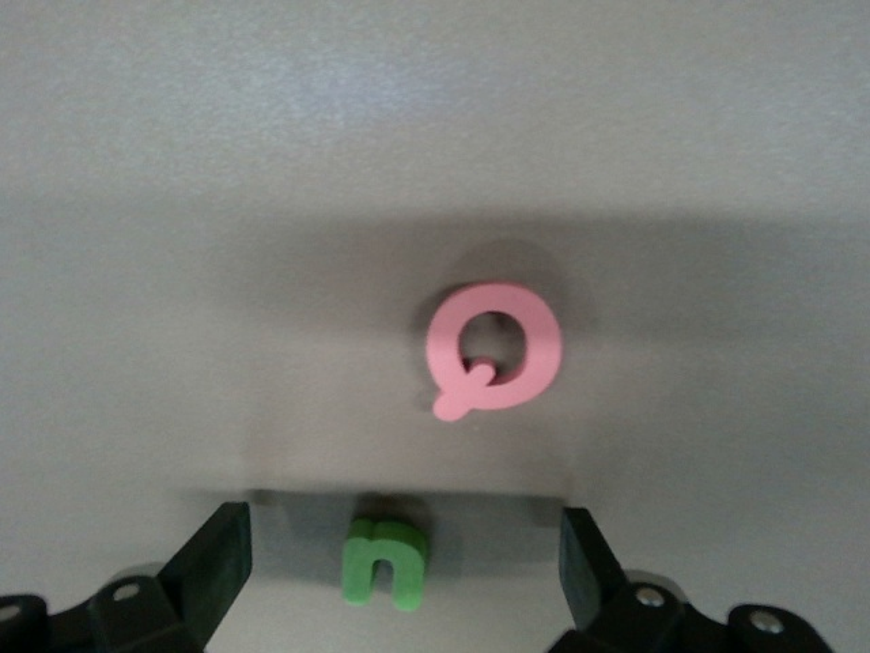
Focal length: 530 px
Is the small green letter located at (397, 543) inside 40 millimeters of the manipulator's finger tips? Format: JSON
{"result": true}
